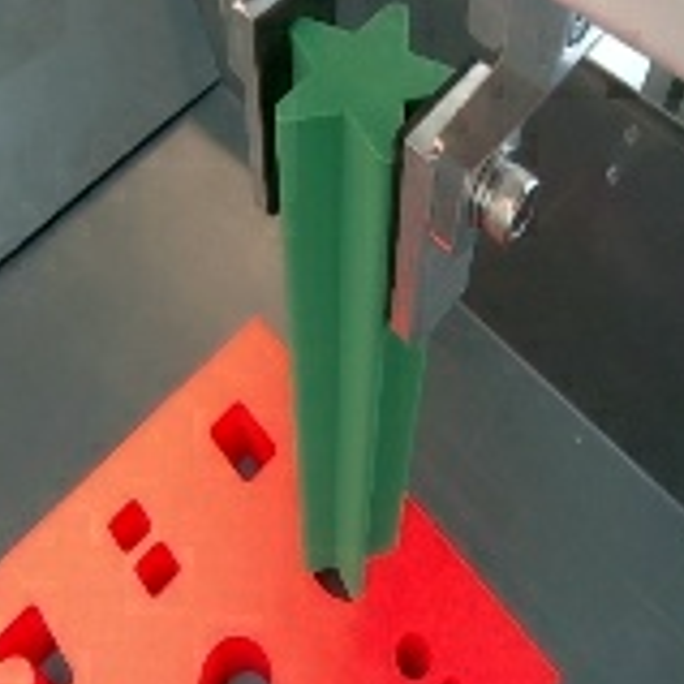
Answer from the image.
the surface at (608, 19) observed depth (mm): 78
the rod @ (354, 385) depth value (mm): 161
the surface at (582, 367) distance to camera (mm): 426
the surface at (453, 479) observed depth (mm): 426
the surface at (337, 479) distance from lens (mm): 188
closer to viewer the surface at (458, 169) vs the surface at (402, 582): surface at (458, 169)
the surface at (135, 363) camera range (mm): 454
